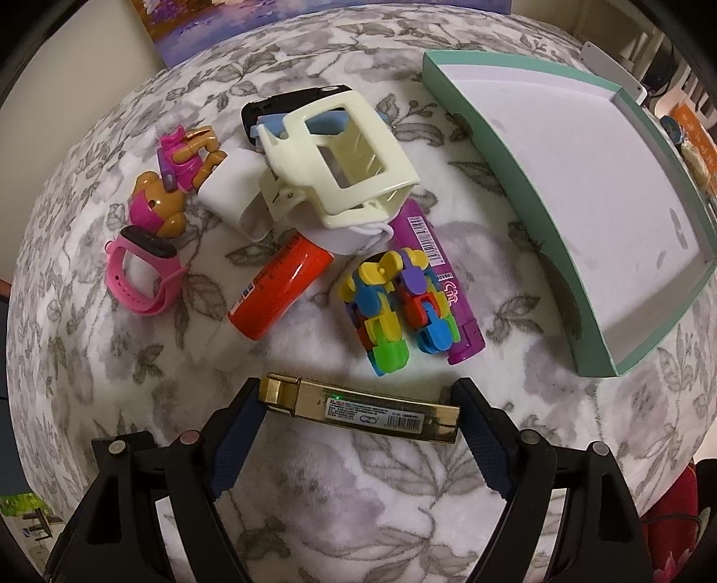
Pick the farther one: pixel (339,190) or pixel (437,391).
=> pixel (437,391)
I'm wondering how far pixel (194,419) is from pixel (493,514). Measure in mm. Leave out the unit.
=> 167
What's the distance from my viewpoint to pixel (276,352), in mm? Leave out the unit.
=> 127
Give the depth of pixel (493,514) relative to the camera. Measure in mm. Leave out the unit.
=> 98
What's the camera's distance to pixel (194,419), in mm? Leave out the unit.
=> 124
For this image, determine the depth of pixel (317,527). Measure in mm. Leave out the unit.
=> 106
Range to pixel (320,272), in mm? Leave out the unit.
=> 121
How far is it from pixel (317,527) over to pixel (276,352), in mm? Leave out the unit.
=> 94
